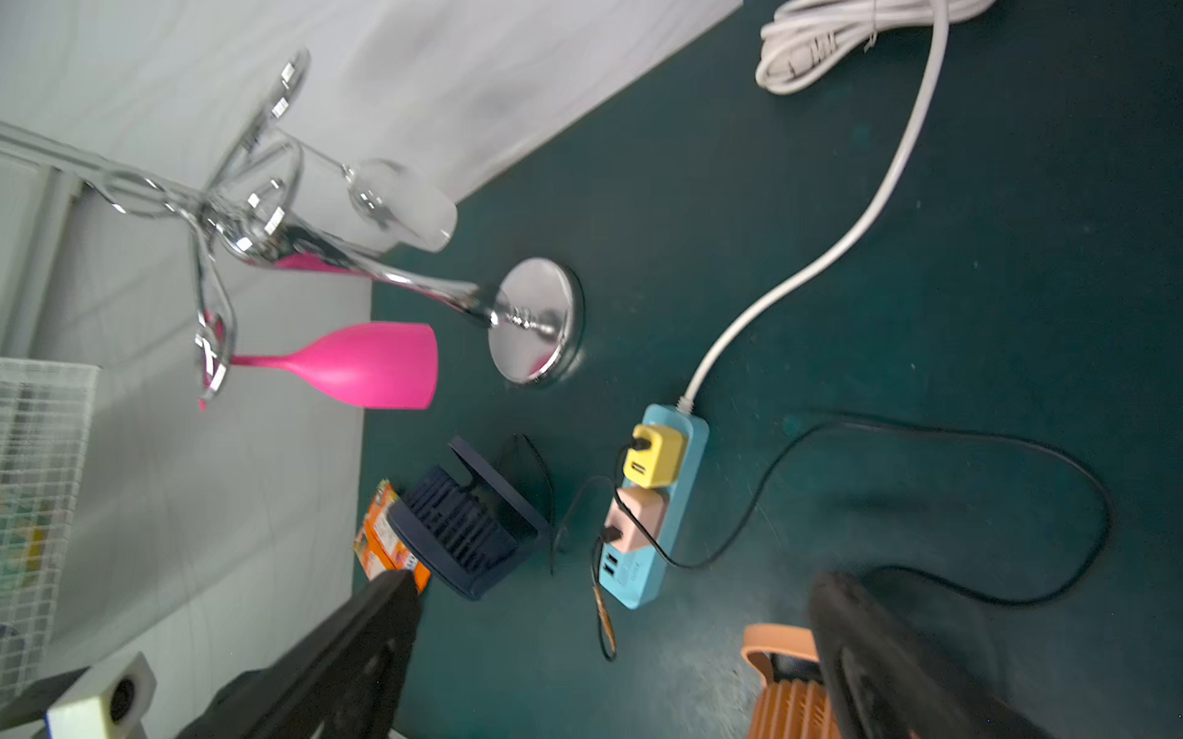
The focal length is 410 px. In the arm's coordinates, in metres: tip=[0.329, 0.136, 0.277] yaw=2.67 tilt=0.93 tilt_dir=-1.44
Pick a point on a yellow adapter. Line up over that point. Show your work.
Yellow adapter: pixel (650, 465)
Going straight down, the gripper lands at: (822, 521)
Offset right in the picture ≈ -0.102 m
Offset up in the picture ≈ 0.037 m
Picture right, in the arm's axes = (cos(yaw), sin(yaw)) = (cos(2.67), sin(2.67)) = (-0.891, 0.454)
Picture up, in the arm's axes = (-sin(yaw), cos(yaw)) = (-0.454, -0.891)
Move = offset right × picture right + offset up × picture up = -0.102 × (-0.891, 0.454) + 0.037 × (-0.454, -0.891) = (0.074, -0.079) m
New position = tip + move = (0.329, 0.136) + (0.074, -0.079) = (0.403, 0.057) m
Distance to move = √(0.074² + (-0.079)²) = 0.108 m
Lined up already (within 0.02 m)? 0.108 ≥ 0.02, so no
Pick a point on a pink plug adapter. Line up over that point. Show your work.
Pink plug adapter: pixel (647, 501)
Going straight down, the gripper lands at: (822, 521)
Offset right in the picture ≈ -0.115 m
Offset up in the picture ≈ 0.011 m
Picture right, in the arm's axes = (cos(yaw), sin(yaw)) = (cos(2.67), sin(2.67)) = (-0.891, 0.454)
Picture up, in the arm's axes = (-sin(yaw), cos(yaw)) = (-0.454, -0.891)
Move = offset right × picture right + offset up × picture up = -0.115 × (-0.891, 0.454) + 0.011 × (-0.454, -0.891) = (0.097, -0.062) m
New position = tip + move = (0.329, 0.136) + (0.097, -0.062) = (0.426, 0.074) m
Distance to move = √(0.097² + (-0.062)²) = 0.115 m
Lined up already (within 0.02 m)? 0.115 ≥ 0.02, so no
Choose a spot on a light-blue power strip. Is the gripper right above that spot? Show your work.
Light-blue power strip: pixel (630, 573)
Going straight down, the gripper lands at: (822, 521)
Offset right in the picture ≈ -0.146 m
Offset up in the picture ≈ -0.045 m
Picture right, in the arm's axes = (cos(yaw), sin(yaw)) = (cos(2.67), sin(2.67)) = (-0.891, 0.454)
Picture up, in the arm's axes = (-sin(yaw), cos(yaw)) = (-0.454, -0.891)
Move = offset right × picture right + offset up × picture up = -0.146 × (-0.891, 0.454) + (-0.045) × (-0.454, -0.891) = (0.151, -0.026) m
New position = tip + move = (0.329, 0.136) + (0.151, -0.026) = (0.480, 0.110) m
Distance to move = √(0.151² + (-0.026)²) = 0.153 m
Lined up (within 0.02 m)? 0.153 ≥ 0.02, so no
